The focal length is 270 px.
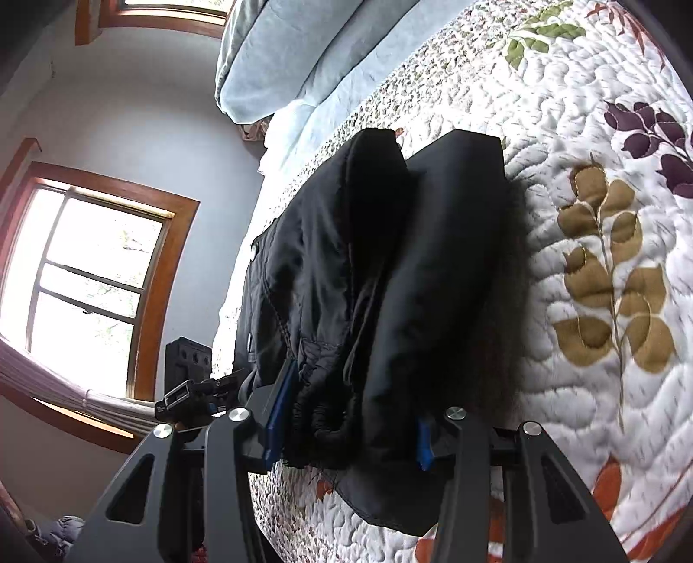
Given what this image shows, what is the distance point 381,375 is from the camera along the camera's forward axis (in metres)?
0.09

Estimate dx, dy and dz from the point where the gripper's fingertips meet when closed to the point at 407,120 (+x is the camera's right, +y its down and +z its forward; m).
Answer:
(0.070, -0.243, 0.129)

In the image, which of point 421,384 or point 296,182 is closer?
point 421,384

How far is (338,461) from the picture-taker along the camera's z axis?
10.2 centimetres

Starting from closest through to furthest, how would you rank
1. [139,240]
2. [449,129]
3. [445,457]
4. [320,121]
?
1. [445,457]
2. [449,129]
3. [320,121]
4. [139,240]

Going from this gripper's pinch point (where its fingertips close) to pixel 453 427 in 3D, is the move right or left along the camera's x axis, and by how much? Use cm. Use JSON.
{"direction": "right", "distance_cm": 3.3}

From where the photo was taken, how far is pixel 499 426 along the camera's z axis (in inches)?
3.84

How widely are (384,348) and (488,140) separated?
0.392 feet

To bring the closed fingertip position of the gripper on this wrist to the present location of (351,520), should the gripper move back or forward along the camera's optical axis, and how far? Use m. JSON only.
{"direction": "forward", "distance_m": 0.028}

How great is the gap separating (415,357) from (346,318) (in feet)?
0.10

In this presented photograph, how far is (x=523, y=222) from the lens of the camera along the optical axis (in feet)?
0.36

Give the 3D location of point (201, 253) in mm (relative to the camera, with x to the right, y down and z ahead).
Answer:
(-929, -270, 1503)

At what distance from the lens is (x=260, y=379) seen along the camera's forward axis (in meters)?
0.18

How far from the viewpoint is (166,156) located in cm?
137.9

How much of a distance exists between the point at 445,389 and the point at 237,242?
1749 millimetres

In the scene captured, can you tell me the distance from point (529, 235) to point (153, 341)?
1751 mm

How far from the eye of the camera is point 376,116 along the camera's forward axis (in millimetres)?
350

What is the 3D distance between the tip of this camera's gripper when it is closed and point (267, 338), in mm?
74

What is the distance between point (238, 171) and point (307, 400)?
1.99m

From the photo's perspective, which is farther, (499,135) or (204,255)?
(204,255)

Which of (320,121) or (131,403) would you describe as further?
(131,403)

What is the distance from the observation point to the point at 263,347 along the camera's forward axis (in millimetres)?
178

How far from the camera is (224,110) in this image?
0.67 meters

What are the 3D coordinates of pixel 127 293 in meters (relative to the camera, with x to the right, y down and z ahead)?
(-1.404, -0.013, 1.271)

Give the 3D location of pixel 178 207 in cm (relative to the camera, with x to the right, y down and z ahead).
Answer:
(-111.2, -57.9, 143.1)

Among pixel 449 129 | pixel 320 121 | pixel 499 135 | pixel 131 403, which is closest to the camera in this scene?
pixel 499 135

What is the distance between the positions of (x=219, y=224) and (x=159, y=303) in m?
0.65
